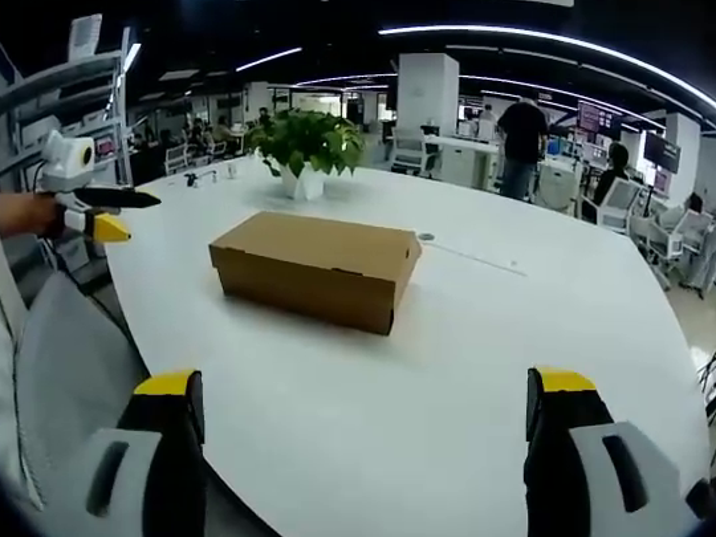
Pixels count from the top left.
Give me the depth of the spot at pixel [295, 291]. approx. 384 mm
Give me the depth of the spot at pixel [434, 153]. approx. 3249 mm
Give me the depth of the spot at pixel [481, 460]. approx. 207 mm
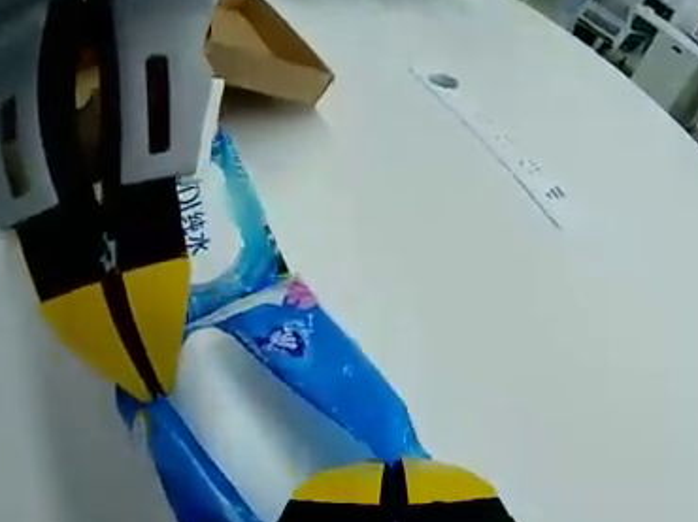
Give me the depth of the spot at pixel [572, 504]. approx. 193 mm
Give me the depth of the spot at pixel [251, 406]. approx. 124 mm
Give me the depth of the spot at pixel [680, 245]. approx. 358 mm
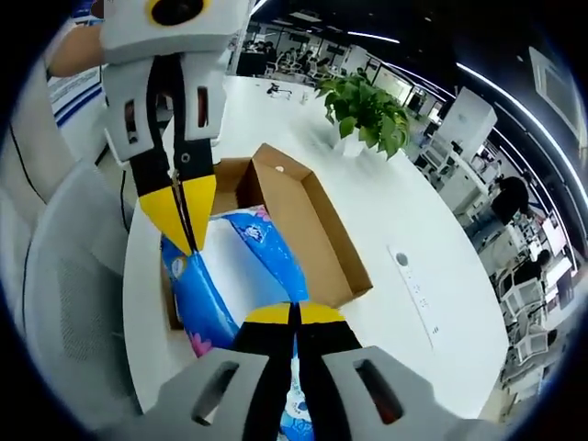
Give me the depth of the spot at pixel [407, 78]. approx. 4173 mm
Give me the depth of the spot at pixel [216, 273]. approx. 117 mm
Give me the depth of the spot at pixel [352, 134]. approx. 613 mm
